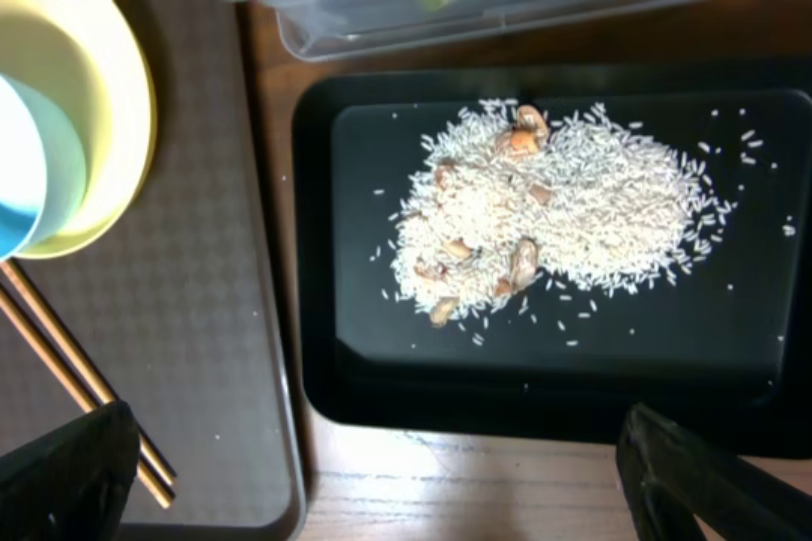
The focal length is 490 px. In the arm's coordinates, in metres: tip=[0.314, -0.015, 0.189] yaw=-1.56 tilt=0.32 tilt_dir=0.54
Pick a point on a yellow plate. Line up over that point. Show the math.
Yellow plate: pixel (60, 44)
Where the gripper would land: (428, 278)
Offset right in the image ≈ -0.228 m
Offset up in the image ≈ 0.139 m
Image right, in the arm's axes = (cos(yaw), sin(yaw)) = (cos(-1.56), sin(-1.56)) = (0.011, -1.000)
Image up, in the arm's axes = (-sin(yaw), cos(yaw)) = (1.000, 0.011)
Move = offset right * image right + offset up * image up = -0.228 * (0.011, -1.000) + 0.139 * (1.000, 0.011) = (0.136, 0.230) m
Target = tip + move = (0.314, -0.015) + (0.136, 0.230) = (0.450, 0.215) m
Distance to move = sqrt(0.136^2 + 0.230^2) = 0.267 m
Lined up to begin with (within 0.02 m)? 0.267 >= 0.02, so no
